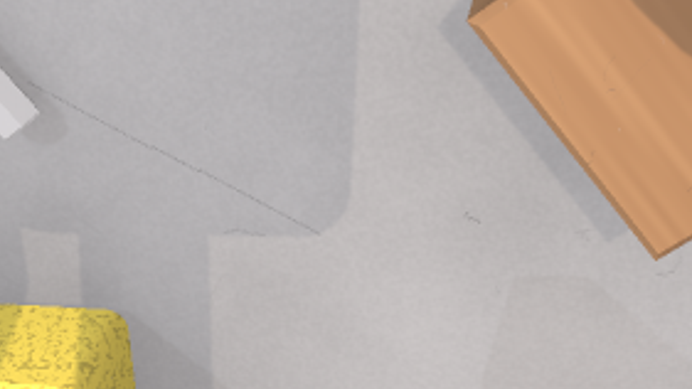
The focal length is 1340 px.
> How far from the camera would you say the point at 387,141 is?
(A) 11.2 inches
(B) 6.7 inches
B
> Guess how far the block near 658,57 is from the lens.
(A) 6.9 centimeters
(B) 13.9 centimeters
B
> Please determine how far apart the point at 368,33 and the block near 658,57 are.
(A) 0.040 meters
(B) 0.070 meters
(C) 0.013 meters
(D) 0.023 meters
A
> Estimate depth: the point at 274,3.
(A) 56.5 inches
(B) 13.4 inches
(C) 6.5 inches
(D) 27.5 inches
C
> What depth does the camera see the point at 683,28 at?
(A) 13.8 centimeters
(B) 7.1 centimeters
A
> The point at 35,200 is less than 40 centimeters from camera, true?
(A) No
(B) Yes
B
